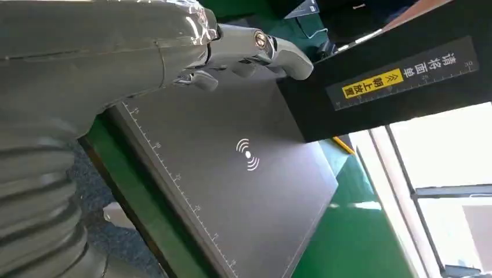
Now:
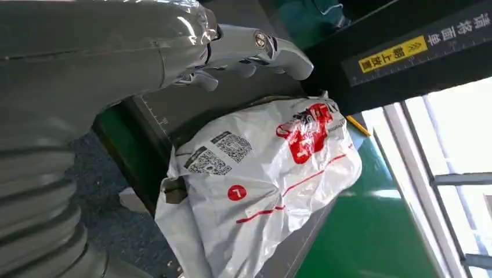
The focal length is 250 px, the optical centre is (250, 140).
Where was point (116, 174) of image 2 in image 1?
[101, 188]
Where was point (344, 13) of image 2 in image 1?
[329, 37]
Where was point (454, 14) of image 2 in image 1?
[425, 51]
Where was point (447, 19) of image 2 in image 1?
[419, 55]
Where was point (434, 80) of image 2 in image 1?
[410, 108]
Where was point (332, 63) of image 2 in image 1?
[318, 88]
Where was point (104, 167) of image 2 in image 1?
[88, 181]
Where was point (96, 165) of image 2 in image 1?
[80, 179]
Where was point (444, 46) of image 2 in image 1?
[417, 79]
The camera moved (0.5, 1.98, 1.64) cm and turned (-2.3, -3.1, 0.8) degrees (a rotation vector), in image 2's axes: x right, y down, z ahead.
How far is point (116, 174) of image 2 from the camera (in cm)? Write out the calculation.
Match in image 1: (101, 188)
Lens distortion: small
Without the rotation = (101, 188) rotated by (2.3, 3.1, -0.8) degrees = (120, 178)
Parallax in x = 120 − 116 = 4 px, too small to triangulate
Estimated depth ≈ 94.2 cm
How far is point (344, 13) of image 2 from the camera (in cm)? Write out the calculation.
Match in image 1: (329, 37)
Lens distortion: small
Without the rotation = (329, 37) rotated by (2.3, 3.1, -0.8) degrees = (344, 22)
Parallax in y = 22 − 13 = 9 px, too small to triangulate
Estimated depth ≈ 79.8 cm
